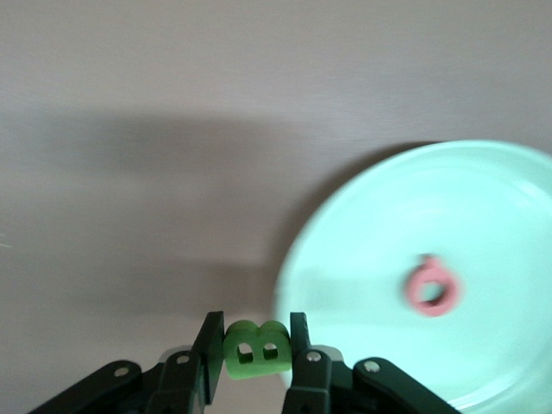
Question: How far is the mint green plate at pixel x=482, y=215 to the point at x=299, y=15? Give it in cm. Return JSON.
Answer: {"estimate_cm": 15.6}

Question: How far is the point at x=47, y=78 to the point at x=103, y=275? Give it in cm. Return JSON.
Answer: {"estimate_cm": 11.4}

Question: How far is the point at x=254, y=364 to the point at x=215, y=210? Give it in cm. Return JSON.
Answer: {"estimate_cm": 8.7}

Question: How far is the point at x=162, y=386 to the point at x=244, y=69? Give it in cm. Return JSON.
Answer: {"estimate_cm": 15.5}

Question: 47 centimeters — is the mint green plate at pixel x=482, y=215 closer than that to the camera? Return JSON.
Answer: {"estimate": true}

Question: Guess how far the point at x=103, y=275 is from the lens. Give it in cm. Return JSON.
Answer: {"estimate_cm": 19.9}

